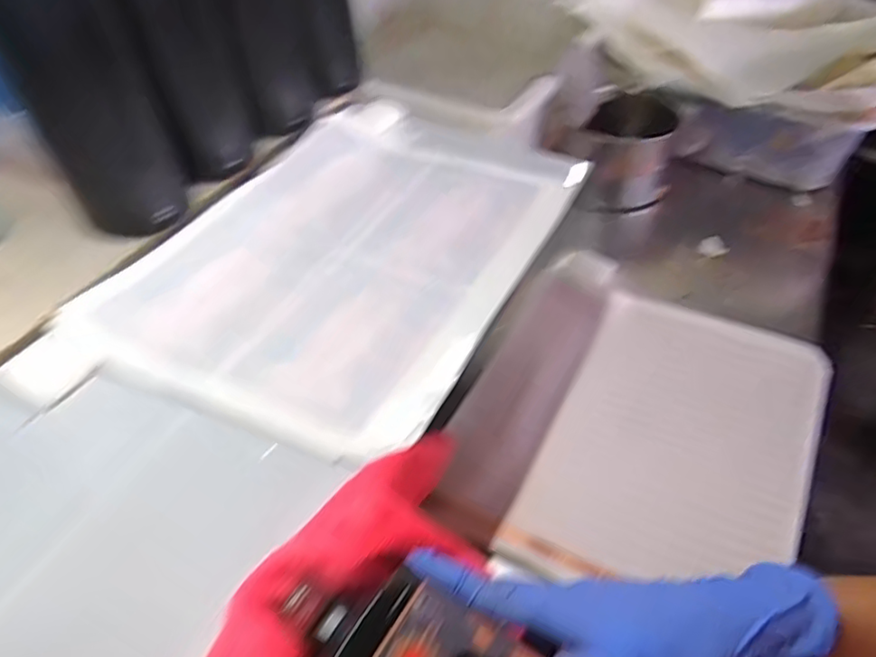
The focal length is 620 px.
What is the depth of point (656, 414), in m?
0.544
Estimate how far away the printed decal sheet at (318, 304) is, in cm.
47.1
